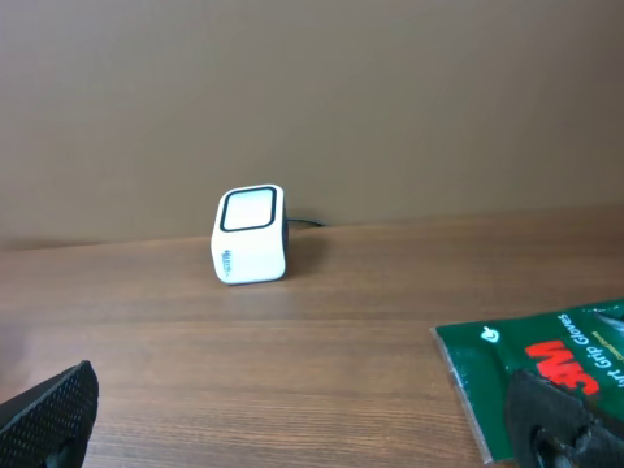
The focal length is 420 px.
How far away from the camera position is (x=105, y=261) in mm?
653

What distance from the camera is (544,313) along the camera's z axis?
37.7cm

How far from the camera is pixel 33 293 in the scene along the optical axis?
23.31 inches

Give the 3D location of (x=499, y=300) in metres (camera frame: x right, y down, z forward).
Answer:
(0.186, 0.066, 0.421)

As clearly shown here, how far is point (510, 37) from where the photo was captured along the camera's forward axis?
0.504 m

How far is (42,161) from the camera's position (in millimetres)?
677

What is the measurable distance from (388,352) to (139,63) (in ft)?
1.664

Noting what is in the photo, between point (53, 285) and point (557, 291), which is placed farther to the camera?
point (53, 285)

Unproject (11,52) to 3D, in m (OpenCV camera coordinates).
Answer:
(-0.443, -0.267, 0.603)

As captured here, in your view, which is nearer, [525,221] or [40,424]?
[40,424]

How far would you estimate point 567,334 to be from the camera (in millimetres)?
343

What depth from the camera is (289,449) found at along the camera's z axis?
30.2 centimetres

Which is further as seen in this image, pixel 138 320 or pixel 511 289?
pixel 138 320

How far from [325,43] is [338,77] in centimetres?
4.5

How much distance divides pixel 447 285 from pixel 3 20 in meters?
0.700

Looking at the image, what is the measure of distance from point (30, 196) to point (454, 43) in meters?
0.708

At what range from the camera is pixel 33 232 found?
744 millimetres

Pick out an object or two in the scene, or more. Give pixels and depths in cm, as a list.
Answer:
- scanner [247,234]: 50.9 cm
- packet [593,358]: 31.7 cm
